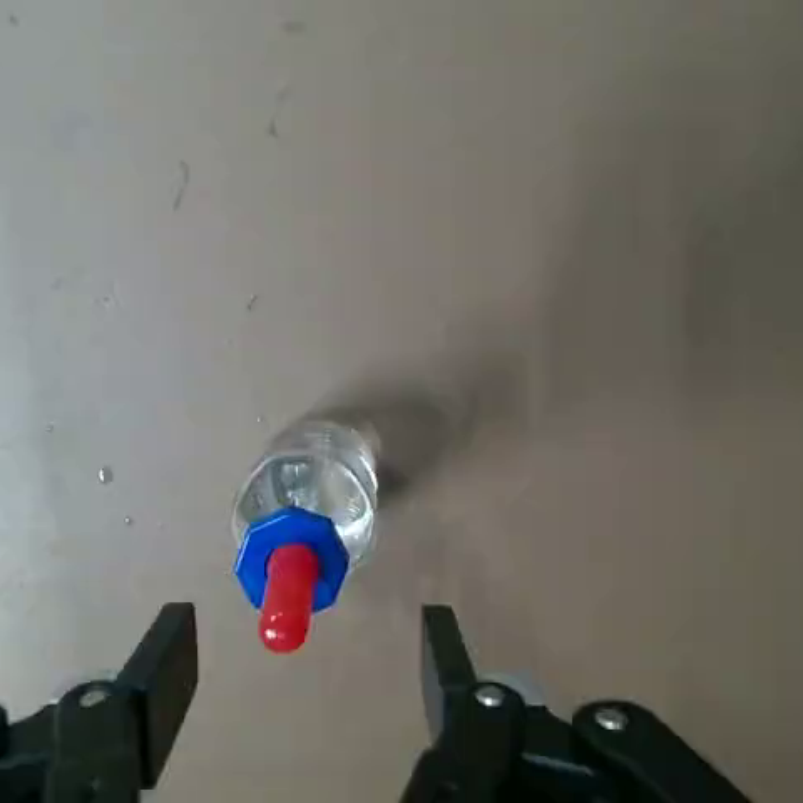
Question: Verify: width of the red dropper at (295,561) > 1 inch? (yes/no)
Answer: no

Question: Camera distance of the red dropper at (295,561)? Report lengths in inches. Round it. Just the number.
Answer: 8

